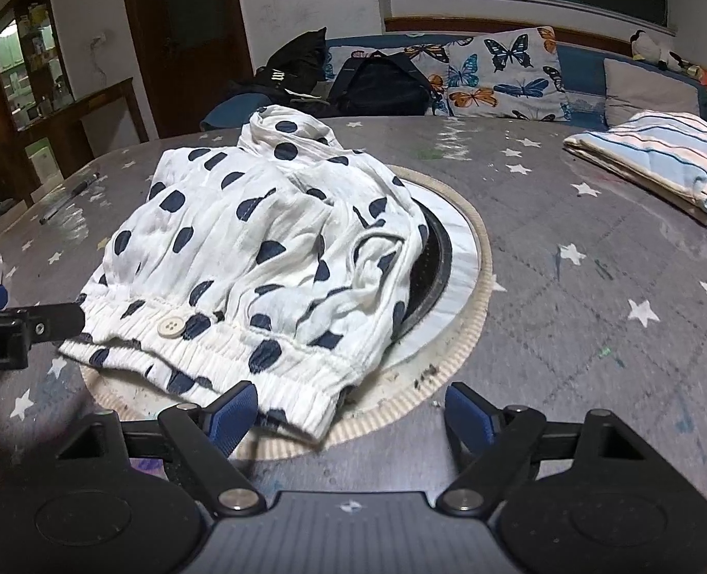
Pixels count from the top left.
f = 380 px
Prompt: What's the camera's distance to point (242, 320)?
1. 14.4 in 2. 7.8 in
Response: 2. 7.8 in

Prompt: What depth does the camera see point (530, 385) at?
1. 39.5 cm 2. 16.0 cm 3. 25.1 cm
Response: 2. 16.0 cm

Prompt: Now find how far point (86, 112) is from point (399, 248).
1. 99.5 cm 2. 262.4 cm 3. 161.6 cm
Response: 2. 262.4 cm

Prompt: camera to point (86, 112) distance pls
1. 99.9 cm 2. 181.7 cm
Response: 2. 181.7 cm

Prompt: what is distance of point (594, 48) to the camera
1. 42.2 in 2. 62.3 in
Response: 2. 62.3 in

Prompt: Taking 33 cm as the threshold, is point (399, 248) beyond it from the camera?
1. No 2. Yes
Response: 1. No

